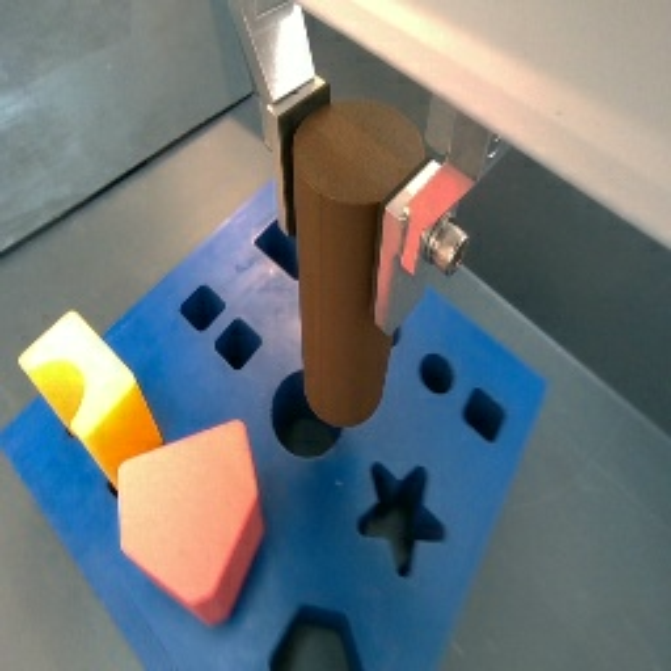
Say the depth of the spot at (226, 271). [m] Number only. 0.278
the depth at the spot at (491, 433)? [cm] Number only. 25.6
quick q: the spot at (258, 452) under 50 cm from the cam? yes
